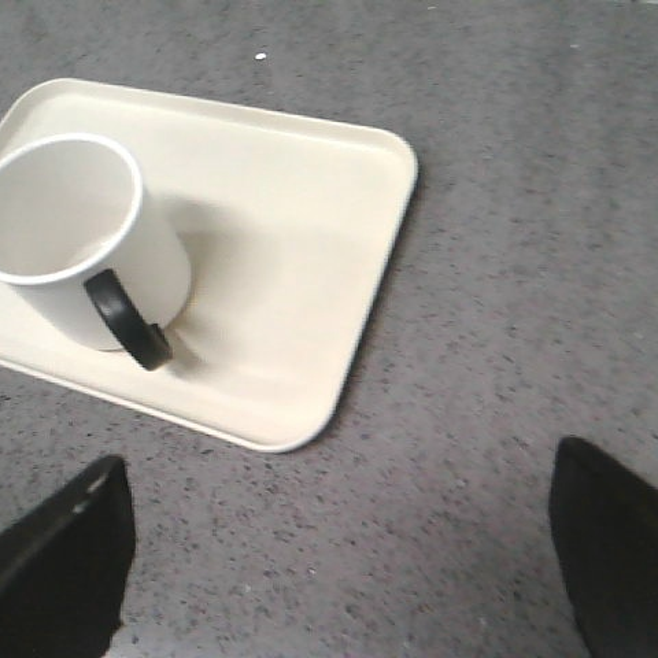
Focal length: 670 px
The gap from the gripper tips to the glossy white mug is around 340 mm.
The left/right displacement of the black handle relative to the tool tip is 98 mm to the left.
